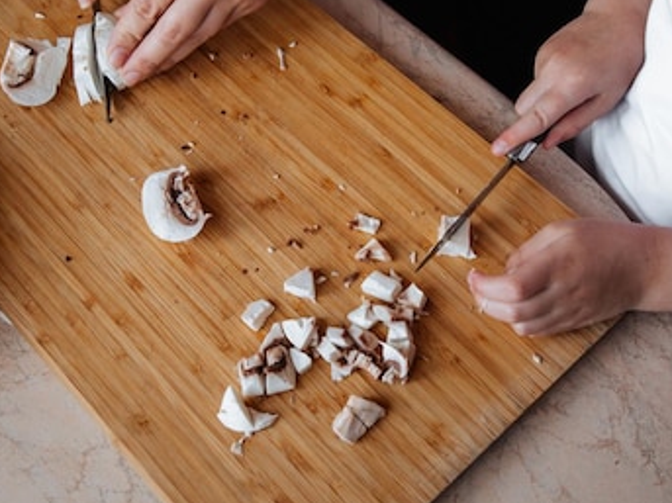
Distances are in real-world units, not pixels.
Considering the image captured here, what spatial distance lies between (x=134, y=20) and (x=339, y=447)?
439mm

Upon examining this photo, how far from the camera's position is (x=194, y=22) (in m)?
0.88

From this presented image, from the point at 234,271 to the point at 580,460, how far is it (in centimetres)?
33

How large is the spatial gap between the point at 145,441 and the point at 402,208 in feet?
0.99

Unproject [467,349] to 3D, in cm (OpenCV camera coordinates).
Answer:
(11, 8, 80)

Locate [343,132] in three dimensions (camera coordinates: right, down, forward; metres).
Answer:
(0.01, -0.11, 0.89)

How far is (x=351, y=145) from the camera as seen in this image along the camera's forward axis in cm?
88

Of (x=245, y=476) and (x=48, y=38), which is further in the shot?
(x=48, y=38)

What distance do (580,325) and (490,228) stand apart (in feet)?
0.39

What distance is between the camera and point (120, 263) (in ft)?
2.73

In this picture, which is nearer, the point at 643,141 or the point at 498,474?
the point at 498,474

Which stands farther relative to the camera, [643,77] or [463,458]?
[643,77]

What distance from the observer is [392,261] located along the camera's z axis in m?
0.83

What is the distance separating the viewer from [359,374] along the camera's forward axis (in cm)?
78

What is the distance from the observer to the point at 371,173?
0.87 m

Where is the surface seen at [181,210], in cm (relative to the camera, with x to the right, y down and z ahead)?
(-14, -4, 84)

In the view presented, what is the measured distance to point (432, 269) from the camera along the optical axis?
829 mm

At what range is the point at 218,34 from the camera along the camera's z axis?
3.12 feet

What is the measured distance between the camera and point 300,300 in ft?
2.67

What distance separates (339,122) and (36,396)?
1.21ft

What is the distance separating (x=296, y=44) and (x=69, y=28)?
0.75 ft
